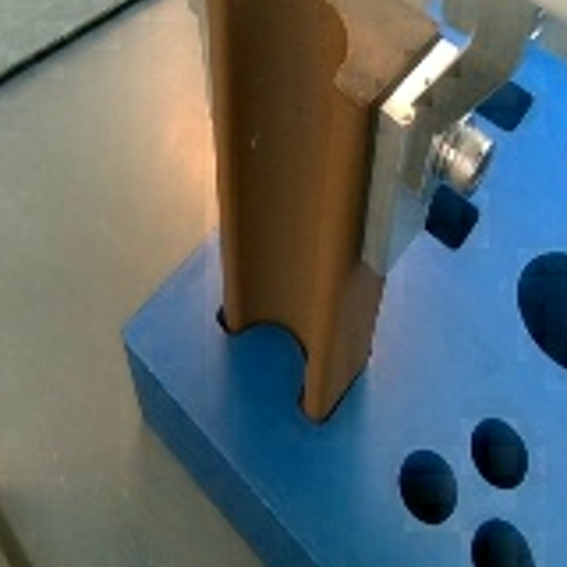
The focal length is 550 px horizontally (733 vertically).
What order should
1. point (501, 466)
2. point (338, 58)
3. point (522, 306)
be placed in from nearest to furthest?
point (338, 58) < point (501, 466) < point (522, 306)

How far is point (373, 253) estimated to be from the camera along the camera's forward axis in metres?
0.126

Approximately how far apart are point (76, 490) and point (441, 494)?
14.1 cm

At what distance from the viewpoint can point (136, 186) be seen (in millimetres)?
298

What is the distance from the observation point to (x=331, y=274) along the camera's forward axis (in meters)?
0.132

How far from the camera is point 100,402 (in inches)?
9.43

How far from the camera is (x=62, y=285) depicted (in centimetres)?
26.6

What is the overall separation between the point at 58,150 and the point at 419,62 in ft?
0.831

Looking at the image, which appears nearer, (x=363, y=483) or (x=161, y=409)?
(x=363, y=483)

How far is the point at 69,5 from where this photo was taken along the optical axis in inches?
13.77

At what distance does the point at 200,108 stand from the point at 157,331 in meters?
0.159

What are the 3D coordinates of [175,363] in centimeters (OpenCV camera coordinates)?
(-3.7, 2.1, 19.2)

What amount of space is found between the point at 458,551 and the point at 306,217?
86 mm

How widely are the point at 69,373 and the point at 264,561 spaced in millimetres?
107

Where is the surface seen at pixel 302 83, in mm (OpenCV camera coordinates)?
(5, -35, 129)

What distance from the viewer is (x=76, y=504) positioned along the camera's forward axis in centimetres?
21.9

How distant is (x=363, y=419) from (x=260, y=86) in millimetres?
87

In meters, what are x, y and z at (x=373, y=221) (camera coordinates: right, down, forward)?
(0.020, -0.010, 0.121)

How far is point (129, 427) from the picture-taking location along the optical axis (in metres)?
0.234

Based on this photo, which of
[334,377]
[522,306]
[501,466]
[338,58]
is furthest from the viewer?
[522,306]

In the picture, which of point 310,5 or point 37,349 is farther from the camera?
point 37,349

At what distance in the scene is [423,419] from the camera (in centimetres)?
17.8
